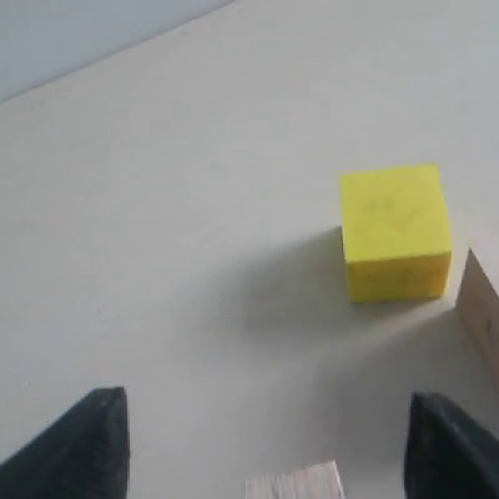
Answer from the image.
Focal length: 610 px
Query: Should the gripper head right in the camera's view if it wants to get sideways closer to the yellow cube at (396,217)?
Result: Yes
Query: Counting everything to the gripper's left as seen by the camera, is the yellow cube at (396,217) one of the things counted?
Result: No
